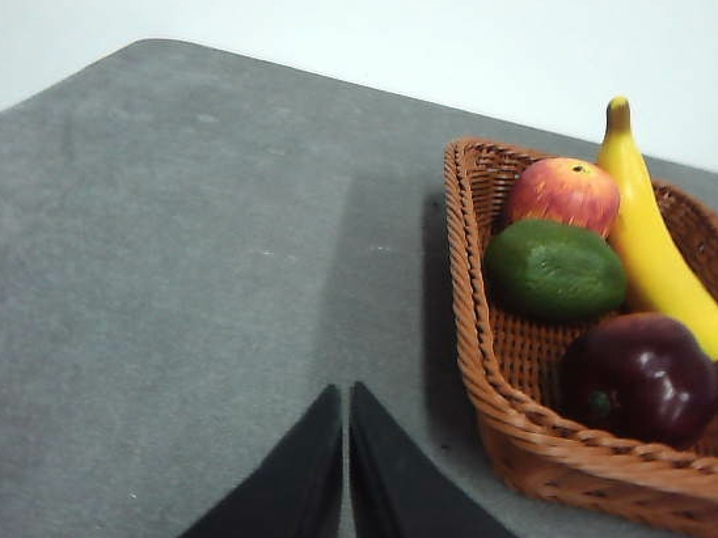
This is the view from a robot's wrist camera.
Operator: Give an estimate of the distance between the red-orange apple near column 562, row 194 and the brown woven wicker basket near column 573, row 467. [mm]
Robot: 204 mm.
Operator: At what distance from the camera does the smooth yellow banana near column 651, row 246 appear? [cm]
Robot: 37.9 cm.
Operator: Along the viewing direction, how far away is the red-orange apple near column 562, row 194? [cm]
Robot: 37.2 cm.
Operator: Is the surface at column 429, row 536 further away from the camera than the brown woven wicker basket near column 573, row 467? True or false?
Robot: False.
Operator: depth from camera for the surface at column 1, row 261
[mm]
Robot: 307 mm.
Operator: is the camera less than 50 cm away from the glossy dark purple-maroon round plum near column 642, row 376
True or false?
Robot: True.
